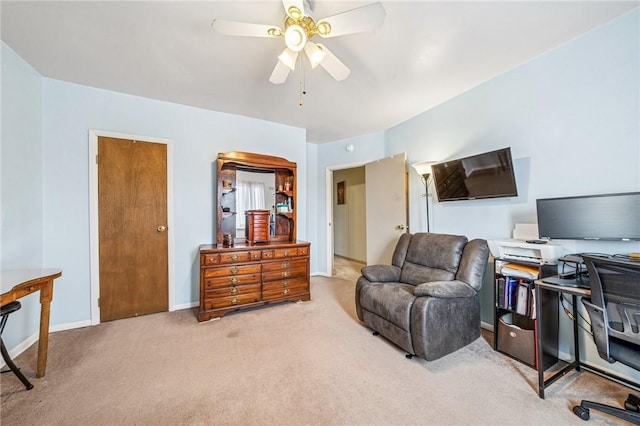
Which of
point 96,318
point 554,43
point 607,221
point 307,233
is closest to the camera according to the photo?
point 607,221

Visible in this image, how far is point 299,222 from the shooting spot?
3939 mm

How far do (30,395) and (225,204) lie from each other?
7.29ft

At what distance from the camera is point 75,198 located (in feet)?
8.39

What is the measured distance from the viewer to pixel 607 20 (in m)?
1.76

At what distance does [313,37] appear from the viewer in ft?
6.28

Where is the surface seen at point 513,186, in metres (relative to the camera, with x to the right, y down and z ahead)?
(1.73, -0.24, 2.18)

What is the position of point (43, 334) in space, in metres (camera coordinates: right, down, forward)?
(-1.97, 0.87, 1.74)

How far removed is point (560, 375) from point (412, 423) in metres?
1.19

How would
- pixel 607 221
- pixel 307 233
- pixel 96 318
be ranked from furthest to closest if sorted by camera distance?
pixel 307 233 → pixel 96 318 → pixel 607 221

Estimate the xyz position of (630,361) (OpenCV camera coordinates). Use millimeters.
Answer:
(1580, 756, 1238)

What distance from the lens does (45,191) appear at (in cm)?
245

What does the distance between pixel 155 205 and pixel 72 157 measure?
88cm

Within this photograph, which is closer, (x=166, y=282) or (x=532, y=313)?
(x=532, y=313)

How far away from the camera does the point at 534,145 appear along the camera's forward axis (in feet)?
7.18

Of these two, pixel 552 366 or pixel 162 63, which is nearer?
pixel 552 366

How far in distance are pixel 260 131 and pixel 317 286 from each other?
2563 millimetres

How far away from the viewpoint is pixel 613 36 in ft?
5.78

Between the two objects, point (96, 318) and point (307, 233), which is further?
point (307, 233)

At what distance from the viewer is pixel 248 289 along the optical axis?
113 inches

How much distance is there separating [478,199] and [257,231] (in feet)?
8.62

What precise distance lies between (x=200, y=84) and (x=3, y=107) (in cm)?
152

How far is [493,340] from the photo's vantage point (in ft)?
7.24
